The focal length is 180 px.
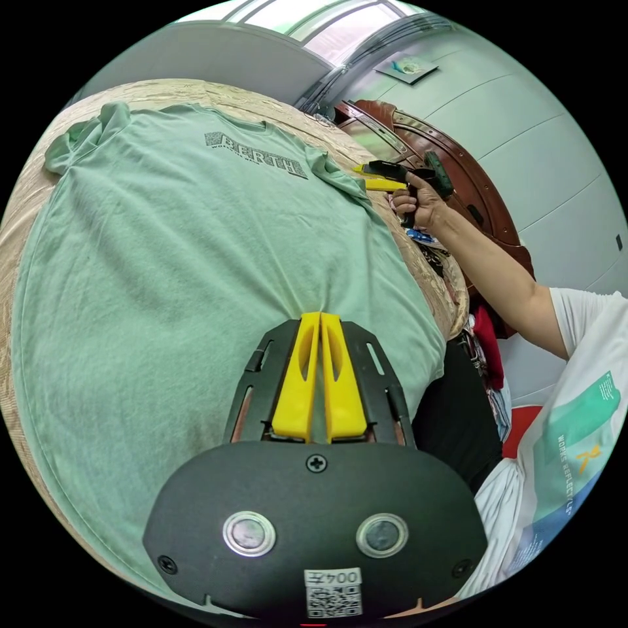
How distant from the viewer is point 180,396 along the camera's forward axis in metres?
0.084

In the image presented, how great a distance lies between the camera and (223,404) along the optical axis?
96 millimetres

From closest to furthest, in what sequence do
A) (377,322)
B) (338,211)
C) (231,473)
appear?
(231,473)
(377,322)
(338,211)

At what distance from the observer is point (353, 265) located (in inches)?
9.58

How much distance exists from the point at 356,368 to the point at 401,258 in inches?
15.10

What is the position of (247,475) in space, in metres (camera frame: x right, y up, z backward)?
(-0.021, -0.046, -0.041)

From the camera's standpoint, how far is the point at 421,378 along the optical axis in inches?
10.03

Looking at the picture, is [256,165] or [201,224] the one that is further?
[256,165]

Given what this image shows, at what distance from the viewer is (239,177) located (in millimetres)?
186

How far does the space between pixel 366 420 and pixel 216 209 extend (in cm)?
20.9

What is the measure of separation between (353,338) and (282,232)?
15.1 centimetres

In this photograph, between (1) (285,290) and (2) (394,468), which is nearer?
(2) (394,468)

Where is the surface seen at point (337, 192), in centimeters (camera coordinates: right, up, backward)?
(4.7, 28.1, -34.9)

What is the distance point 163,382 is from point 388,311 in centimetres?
26.2

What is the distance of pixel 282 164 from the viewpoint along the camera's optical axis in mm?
275

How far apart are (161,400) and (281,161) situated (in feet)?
1.339

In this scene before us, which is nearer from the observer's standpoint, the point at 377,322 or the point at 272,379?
the point at 272,379

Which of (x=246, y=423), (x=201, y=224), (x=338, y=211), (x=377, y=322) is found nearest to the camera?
(x=246, y=423)

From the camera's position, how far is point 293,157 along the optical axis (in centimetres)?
31.5

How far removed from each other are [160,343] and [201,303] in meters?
0.038

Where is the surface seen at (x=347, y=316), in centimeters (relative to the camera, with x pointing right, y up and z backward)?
(3.3, 0.4, -19.2)

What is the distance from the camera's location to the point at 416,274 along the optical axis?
1.459ft

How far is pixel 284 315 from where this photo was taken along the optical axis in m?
0.148
